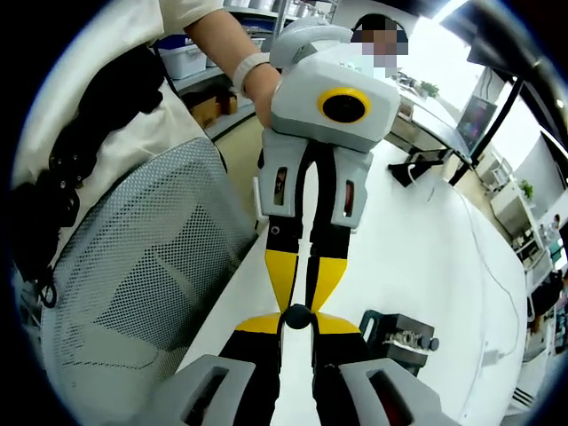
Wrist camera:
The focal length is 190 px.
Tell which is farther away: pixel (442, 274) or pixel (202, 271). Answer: pixel (442, 274)
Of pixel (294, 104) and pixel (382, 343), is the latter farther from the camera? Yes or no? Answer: Yes.
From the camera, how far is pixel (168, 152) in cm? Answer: 14.1
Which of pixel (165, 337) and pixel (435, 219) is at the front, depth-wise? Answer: pixel (165, 337)
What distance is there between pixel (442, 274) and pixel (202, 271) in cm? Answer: 42.5
